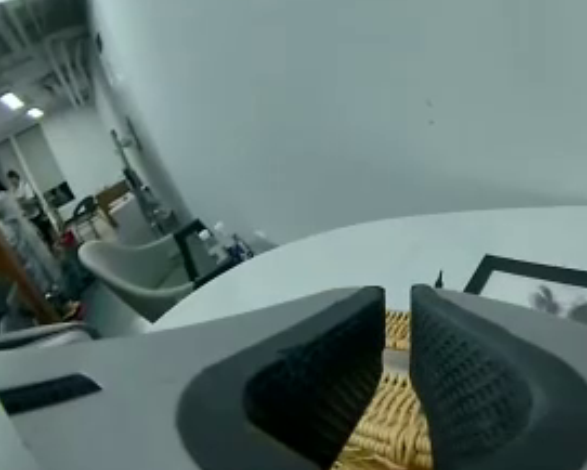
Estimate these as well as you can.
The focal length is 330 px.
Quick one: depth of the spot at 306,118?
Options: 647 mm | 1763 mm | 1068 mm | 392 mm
647 mm

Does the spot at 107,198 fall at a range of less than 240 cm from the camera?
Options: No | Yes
No

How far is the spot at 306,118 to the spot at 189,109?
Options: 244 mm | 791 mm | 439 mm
791 mm

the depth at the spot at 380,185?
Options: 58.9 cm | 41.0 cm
58.9 cm

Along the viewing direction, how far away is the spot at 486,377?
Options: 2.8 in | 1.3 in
2.8 in

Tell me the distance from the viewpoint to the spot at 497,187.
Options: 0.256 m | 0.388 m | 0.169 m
0.388 m

